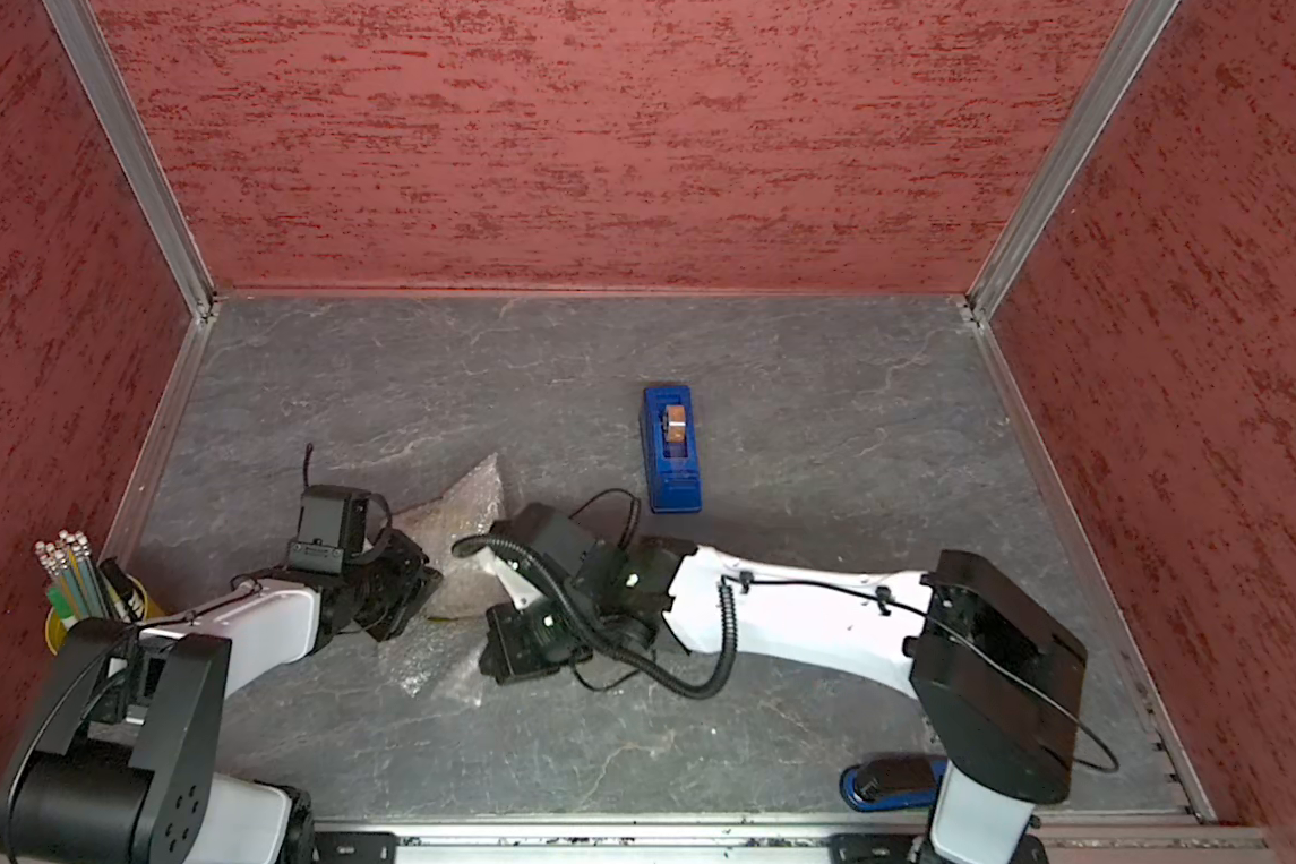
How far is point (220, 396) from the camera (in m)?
1.123
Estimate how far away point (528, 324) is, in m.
1.204
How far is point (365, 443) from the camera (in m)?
1.066
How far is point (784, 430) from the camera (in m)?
1.088
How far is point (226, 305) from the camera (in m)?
1.230
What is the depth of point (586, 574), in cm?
65.4
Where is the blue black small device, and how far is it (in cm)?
(886, 780), 76.7 cm
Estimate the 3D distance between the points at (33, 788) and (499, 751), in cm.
48.0
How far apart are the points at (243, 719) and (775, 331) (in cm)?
84.6
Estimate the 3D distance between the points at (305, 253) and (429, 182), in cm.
24.0
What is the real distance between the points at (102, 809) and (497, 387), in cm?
74.8
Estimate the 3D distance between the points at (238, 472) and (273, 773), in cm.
37.2
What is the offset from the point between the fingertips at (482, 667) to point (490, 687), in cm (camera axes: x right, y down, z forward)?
0.2, 4.5, 6.5
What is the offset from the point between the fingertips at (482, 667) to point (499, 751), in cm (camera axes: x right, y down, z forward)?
1.5, 9.4, 2.5
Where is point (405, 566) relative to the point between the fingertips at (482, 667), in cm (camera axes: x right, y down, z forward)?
-8.2, -9.1, 3.2
